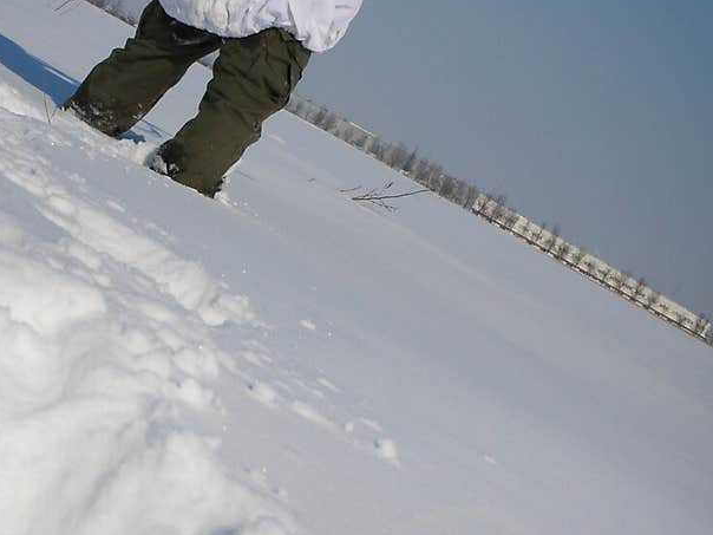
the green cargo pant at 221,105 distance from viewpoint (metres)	2.149
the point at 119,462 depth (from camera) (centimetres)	101.2
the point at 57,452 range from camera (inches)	40.0
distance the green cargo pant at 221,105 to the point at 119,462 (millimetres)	1275
